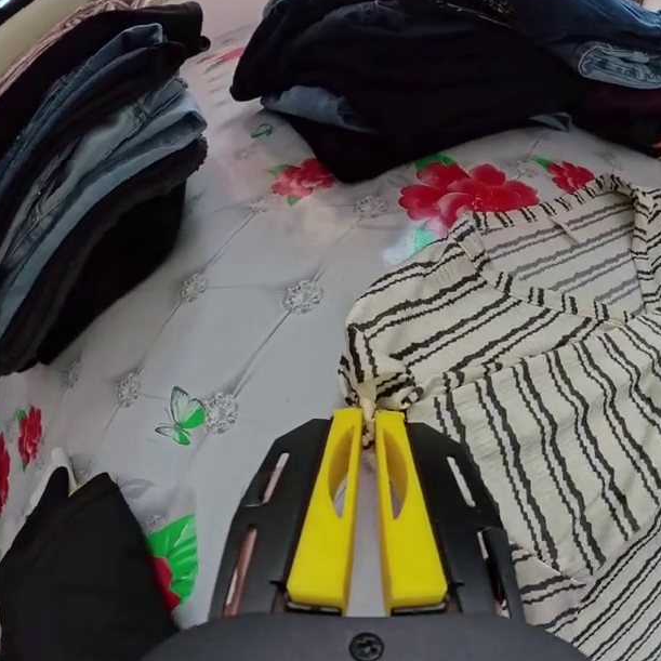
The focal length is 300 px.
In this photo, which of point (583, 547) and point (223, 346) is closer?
point (583, 547)

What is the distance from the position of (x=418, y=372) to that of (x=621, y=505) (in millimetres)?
198

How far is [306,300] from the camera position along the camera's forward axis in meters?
0.27

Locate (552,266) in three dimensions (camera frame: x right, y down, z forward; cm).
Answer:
(20.4, -7.3, 24.2)

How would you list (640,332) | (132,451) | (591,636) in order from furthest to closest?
(132,451) > (640,332) > (591,636)

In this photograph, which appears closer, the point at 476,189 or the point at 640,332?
the point at 640,332

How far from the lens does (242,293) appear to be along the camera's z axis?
29.4 cm

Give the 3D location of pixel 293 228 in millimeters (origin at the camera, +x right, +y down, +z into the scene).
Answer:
(-40, -108, 320)

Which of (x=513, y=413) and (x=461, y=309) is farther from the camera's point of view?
(x=461, y=309)

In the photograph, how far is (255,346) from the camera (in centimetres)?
26.4

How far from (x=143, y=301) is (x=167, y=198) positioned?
119 mm

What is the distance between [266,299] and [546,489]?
0.922ft

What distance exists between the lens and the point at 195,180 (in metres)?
0.42

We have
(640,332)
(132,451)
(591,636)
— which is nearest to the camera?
(591,636)

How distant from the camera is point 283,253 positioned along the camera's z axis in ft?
1.00

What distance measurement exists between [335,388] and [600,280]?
27.6 cm

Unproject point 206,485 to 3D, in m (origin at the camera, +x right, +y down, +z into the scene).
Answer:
(-0.107, 0.120, 0.218)

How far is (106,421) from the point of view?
27.0cm

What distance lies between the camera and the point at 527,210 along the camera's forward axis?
0.28 metres

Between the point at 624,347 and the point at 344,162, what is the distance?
1.087 feet

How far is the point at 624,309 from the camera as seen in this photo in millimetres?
202

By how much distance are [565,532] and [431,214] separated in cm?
30.7

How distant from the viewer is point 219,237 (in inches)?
13.46
